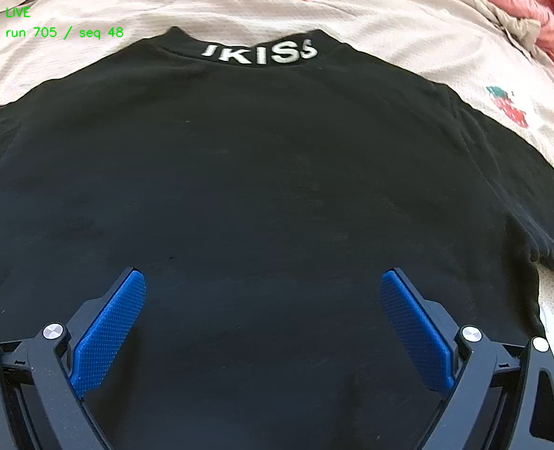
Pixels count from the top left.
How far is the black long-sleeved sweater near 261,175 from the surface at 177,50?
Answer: 0.128 m.
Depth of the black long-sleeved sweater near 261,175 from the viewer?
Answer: 0.158 m.
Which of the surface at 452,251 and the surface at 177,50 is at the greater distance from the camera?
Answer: The surface at 177,50.
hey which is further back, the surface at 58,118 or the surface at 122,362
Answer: The surface at 58,118.
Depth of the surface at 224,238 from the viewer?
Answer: 0.142 m.
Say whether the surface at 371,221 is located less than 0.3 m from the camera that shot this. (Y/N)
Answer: Y.
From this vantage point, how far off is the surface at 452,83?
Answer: 0.232 m.
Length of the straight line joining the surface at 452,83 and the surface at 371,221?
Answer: 0.203 m.
